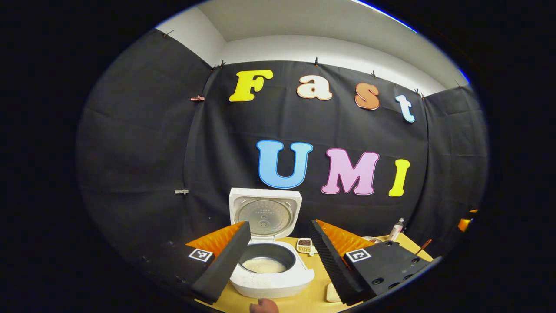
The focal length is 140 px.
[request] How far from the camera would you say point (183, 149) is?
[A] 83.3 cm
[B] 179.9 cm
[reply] A
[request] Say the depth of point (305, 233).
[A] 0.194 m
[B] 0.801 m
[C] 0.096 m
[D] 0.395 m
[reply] B
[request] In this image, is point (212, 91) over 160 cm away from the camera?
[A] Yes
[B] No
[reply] B
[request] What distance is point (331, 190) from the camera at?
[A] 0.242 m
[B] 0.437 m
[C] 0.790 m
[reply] C
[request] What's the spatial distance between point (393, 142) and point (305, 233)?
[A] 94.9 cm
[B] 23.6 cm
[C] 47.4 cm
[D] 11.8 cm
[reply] A
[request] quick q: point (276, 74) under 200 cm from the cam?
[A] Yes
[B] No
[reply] A
